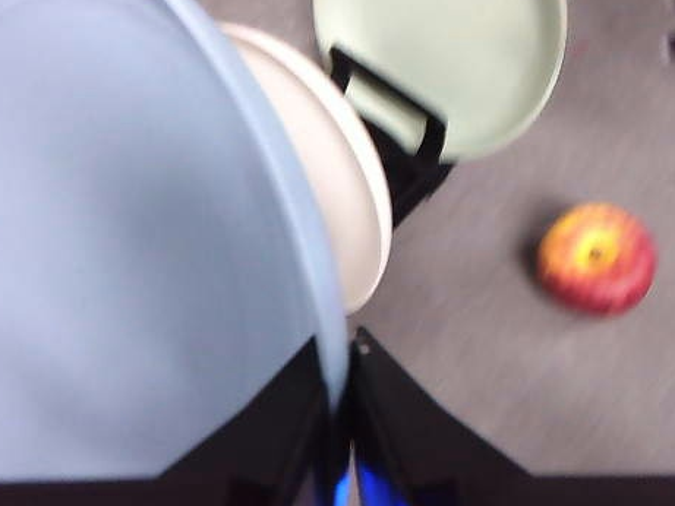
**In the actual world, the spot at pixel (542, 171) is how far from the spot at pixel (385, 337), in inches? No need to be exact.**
~7 inches

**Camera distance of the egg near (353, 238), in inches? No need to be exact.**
I can't answer that: there isn't an egg in the photo.

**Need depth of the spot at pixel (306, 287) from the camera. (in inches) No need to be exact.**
That's 5 inches.

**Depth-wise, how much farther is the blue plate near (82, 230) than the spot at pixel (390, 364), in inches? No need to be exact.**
Roughly 3 inches farther from the camera.

